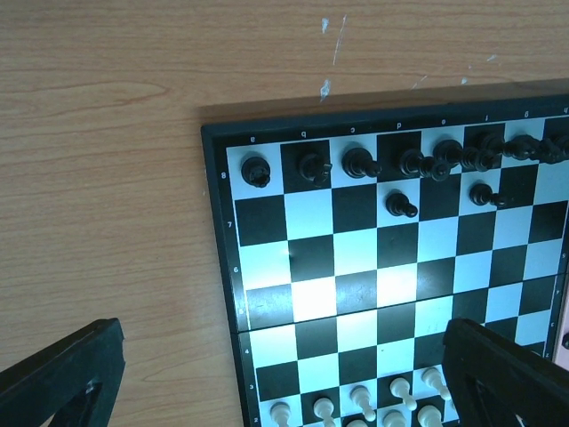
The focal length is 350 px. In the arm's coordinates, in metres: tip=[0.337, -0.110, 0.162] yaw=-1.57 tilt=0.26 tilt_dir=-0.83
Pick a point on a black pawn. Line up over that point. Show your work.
Black pawn: pixel (397, 205)
Going straight down, the gripper lands at: (242, 217)
Offset right in the picture ~ 0.102 m
Offset up in the picture ~ 0.006 m
Picture right, in the arm's axes = (cos(yaw), sin(yaw)) = (cos(-1.57), sin(-1.57)) = (0.001, -1.000)
Picture up, in the arm's axes = (-sin(yaw), cos(yaw)) = (1.000, 0.001)
Move = offset right * picture right + offset up * picture up = 0.102 * (0.001, -1.000) + 0.006 * (1.000, 0.001) = (0.006, -0.102) m
New position = tip + move = (0.337, -0.110) + (0.006, -0.102) = (0.343, -0.212) m
Distance to move = sqrt(0.006**2 + (-0.102)**2) = 0.102 m
Lined up before the move (within 0.02 m)? 0.102 >= 0.02, so no
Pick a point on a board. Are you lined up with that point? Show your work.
Board: pixel (344, 291)
Going straight down, the gripper lands at: (242, 217)
Offset right in the picture ~ 0.071 m
Offset up in the picture ~ -0.058 m
Picture right, in the arm's axes = (cos(yaw), sin(yaw)) = (cos(-1.57), sin(-1.57)) = (0.001, -1.000)
Picture up, in the arm's axes = (-sin(yaw), cos(yaw)) = (1.000, 0.001)
Move = offset right * picture right + offset up * picture up = 0.071 * (0.001, -1.000) + (-0.058) * (1.000, 0.001) = (-0.058, -0.071) m
New position = tip + move = (0.337, -0.110) + (-0.058, -0.071) = (0.279, -0.181) m
Distance to move = sqrt((-0.058)**2 + (-0.071)**2) = 0.092 m
Lined up (within 0.02 m)? 0.092 >= 0.02, so no
